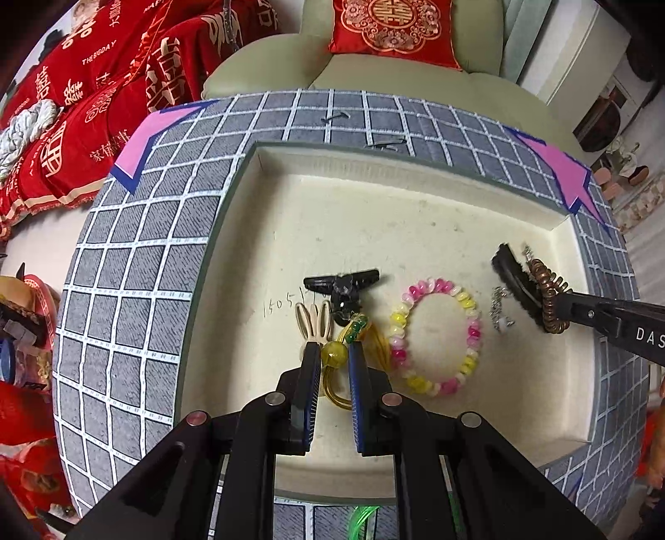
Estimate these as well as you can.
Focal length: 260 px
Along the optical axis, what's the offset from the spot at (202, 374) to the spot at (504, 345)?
2.5 cm
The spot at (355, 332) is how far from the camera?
13.0 cm
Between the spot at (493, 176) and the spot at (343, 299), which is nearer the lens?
the spot at (343, 299)
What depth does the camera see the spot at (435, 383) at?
13.8 cm
